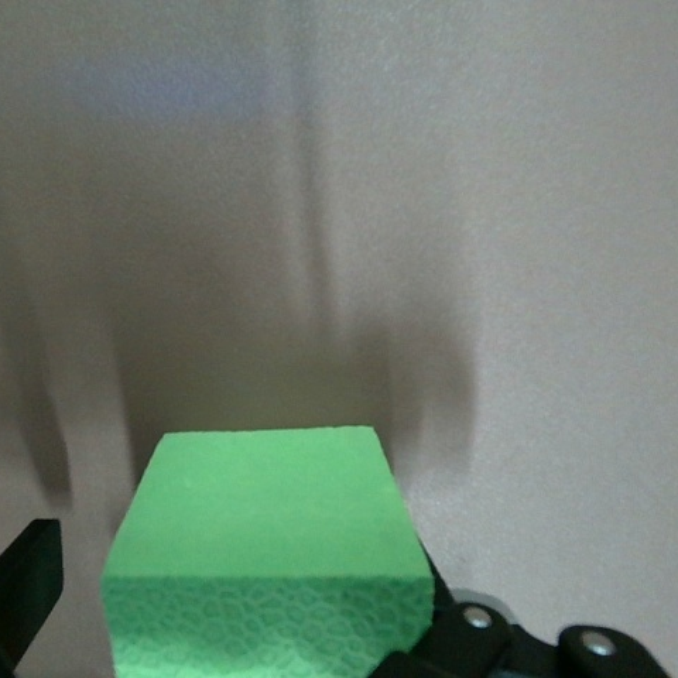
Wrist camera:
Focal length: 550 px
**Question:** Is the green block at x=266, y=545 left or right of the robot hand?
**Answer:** right

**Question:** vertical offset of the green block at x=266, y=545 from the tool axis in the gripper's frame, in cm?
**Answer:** 2.8 up

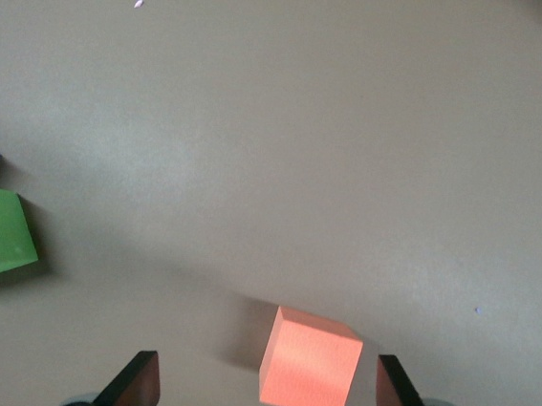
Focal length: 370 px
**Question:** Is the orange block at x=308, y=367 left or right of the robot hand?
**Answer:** right

